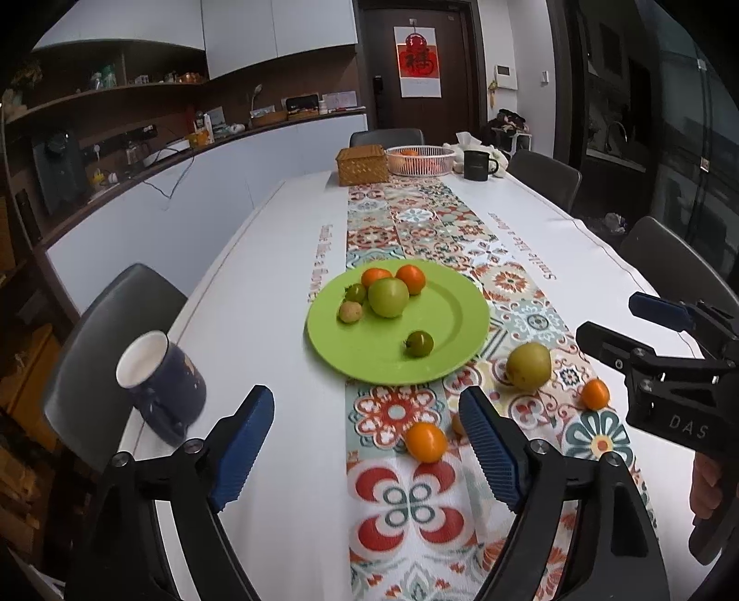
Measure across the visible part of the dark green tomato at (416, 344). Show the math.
True size: about 3.0 cm
Edge pixels: (404, 344), (433, 344)
Size in pixels = 433 - 404 = 29 px
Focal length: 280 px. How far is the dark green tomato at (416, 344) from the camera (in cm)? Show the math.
Distance from the camera = focal length * true size / size in pixels = 280 * 3.0 / 29 = 29.0 cm
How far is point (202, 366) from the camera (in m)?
0.324
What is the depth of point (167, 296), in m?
0.438
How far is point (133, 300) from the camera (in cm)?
37.0
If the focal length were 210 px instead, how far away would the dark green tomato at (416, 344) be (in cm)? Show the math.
Distance from the camera = focal length * true size / size in pixels = 210 * 3.0 / 29 = 21.7 cm
